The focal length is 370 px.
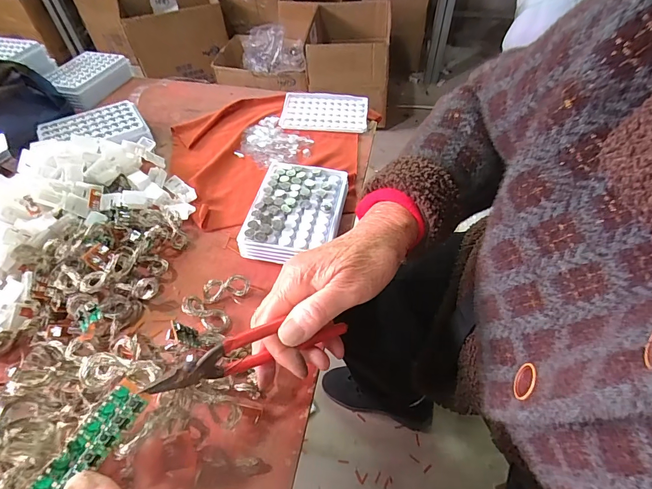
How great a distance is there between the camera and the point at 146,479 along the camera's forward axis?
21.3 centimetres

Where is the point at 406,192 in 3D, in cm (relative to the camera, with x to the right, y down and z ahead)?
(6.3, -4.1, 28.9)

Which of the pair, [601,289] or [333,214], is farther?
[333,214]

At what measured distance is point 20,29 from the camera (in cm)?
164.0

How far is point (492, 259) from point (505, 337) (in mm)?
56

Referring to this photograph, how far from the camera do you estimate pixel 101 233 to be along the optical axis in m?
0.365

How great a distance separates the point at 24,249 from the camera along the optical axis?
360mm

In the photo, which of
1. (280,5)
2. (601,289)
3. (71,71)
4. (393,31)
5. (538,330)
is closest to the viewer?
(601,289)

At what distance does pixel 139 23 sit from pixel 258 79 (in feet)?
1.608

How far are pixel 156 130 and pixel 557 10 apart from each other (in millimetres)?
1214

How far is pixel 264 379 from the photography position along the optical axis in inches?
10.79

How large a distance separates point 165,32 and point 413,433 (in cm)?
158.5

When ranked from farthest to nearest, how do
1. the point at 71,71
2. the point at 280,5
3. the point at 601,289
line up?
the point at 280,5
the point at 71,71
the point at 601,289

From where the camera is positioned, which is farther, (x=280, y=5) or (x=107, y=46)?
(x=107, y=46)

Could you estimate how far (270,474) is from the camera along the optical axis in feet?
0.875

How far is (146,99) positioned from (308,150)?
29.0 centimetres

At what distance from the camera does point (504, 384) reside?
0.842 ft

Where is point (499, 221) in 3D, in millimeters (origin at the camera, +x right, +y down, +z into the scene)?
(118, -15, 251)

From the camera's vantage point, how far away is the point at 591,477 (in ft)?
0.622

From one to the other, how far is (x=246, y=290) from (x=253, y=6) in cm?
148.6

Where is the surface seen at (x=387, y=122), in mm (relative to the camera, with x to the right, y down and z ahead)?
(246, -492, 1483)

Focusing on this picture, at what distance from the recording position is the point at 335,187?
0.429m

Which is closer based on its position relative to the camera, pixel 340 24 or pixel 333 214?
pixel 333 214
